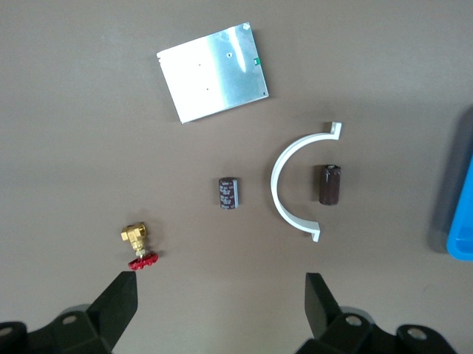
Query: Which way is the brass valve near column 134, row 240 from the fingertips, left or right, and how far?
[1] 6.6 inches to the right [2] 6.6 inches to the left
Result: [2]
Query: Checking: how far is the brass valve near column 134, row 240 from my camera right now?
[1] 19.2 inches [2] 9.3 inches [3] 13.4 inches
Result: [1]
